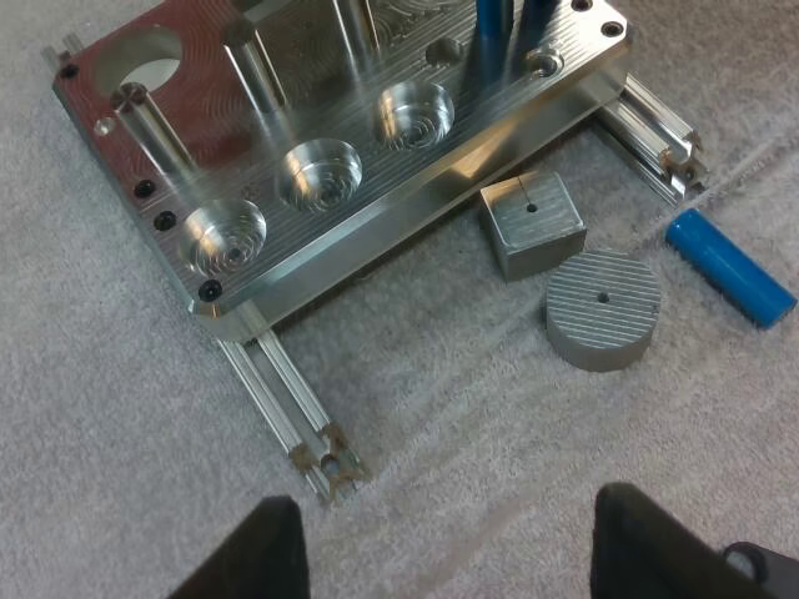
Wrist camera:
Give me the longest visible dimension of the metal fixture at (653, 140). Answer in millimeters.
about 60mm
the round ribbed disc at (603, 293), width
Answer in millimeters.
about 47mm
